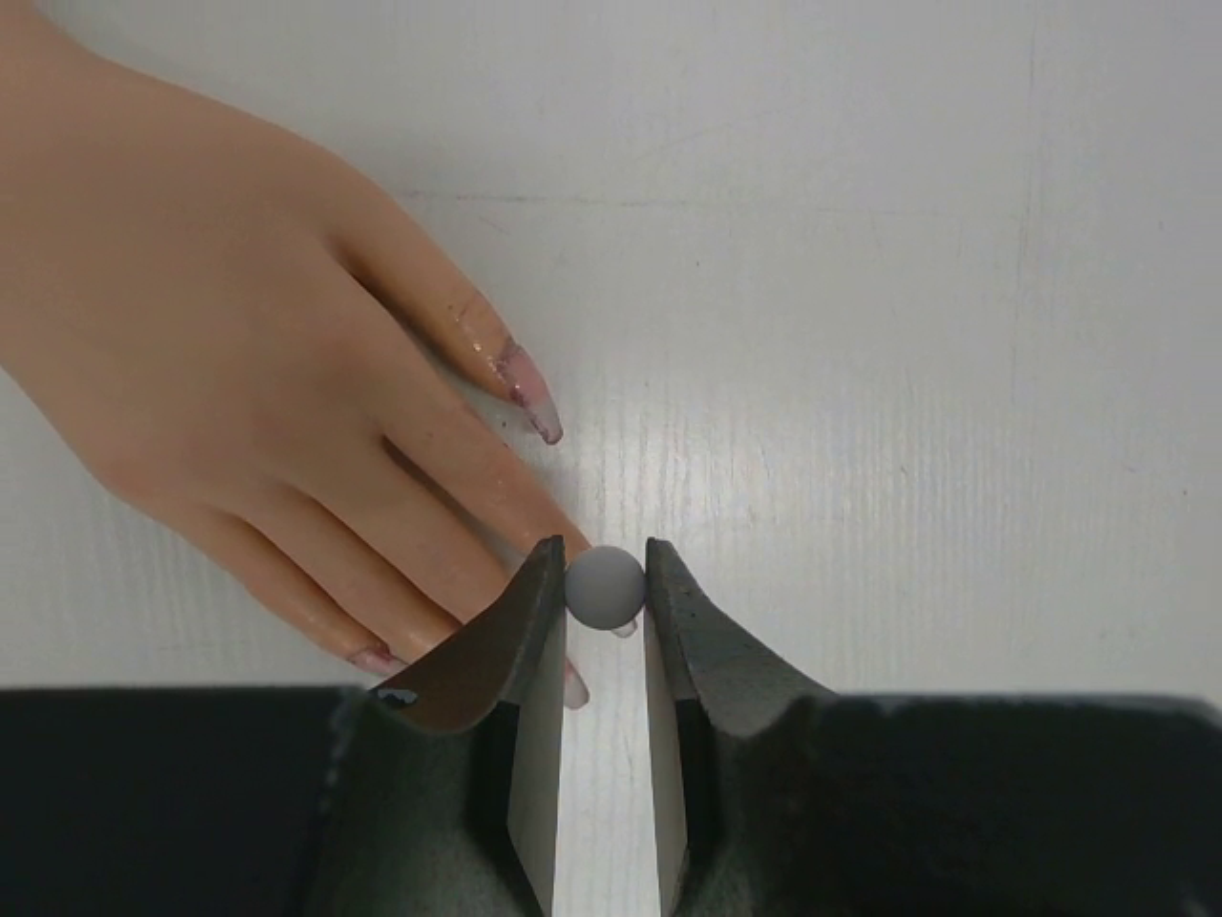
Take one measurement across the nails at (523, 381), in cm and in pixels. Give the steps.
Actual size ≈ 2.5 cm
Opposite edges: (505, 350), (559, 440)
Apparent size = √((559 − 505)² + (440 − 350)²) = 105 px
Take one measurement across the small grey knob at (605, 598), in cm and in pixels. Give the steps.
Actual size ≈ 1.5 cm
Opposite edges: (605, 547), (605, 629)
Apparent size = 629 − 547 = 82 px
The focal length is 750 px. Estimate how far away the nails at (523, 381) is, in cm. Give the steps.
Depth = focal length × actual size ÷ apparent size = 750 × 2.5 ÷ 105 = 17.9 cm
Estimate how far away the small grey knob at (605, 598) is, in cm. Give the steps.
Depth = focal length × actual size ÷ apparent size = 750 × 1.5 ÷ 82 = 13.7 cm
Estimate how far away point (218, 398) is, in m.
0.15
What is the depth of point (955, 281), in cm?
21.7
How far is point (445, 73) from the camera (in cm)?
18.1
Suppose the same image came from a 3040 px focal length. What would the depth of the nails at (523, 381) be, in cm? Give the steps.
Depth = focal length × actual size ÷ apparent size = 3040 × 2.5 ÷ 105 = 72.4 cm
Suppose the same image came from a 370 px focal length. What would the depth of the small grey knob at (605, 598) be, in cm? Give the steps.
Depth = focal length × actual size ÷ apparent size = 370 × 1.5 ÷ 82 = 6.8 cm
